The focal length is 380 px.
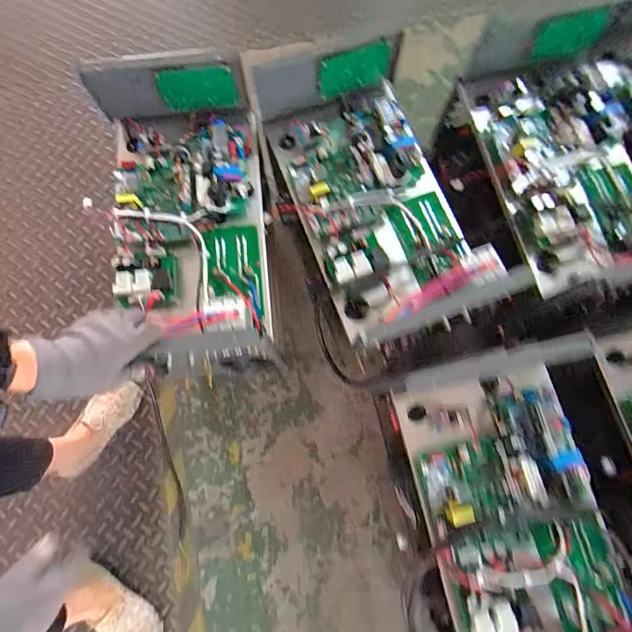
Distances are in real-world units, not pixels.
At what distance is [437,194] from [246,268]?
347mm

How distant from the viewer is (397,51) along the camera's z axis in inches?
24.50

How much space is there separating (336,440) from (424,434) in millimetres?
312

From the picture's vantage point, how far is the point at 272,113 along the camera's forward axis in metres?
0.703

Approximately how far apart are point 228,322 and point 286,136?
0.376 m

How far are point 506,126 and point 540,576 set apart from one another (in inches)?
27.02

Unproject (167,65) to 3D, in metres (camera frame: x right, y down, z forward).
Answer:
(-0.226, -0.381, 0.580)

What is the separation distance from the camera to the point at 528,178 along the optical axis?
62.7cm

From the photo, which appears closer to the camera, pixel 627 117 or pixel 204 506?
pixel 627 117

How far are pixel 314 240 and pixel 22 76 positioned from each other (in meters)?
1.075

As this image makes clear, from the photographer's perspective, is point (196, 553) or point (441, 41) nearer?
point (196, 553)

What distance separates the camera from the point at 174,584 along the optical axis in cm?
81.4

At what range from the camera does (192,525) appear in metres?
0.842

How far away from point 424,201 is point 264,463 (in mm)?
650

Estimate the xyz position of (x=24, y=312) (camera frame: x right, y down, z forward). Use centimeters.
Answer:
(-40.6, -0.5, 52.9)

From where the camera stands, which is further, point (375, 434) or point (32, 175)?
point (32, 175)

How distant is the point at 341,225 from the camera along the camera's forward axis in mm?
630

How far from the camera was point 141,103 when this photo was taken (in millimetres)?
655

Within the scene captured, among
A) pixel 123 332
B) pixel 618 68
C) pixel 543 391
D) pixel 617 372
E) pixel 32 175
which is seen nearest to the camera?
pixel 123 332

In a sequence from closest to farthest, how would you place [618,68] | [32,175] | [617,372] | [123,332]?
1. [123,332]
2. [617,372]
3. [618,68]
4. [32,175]

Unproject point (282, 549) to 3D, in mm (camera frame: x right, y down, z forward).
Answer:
(-73, 509, 831)

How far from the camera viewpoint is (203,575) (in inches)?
32.26

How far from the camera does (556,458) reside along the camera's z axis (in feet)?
1.730
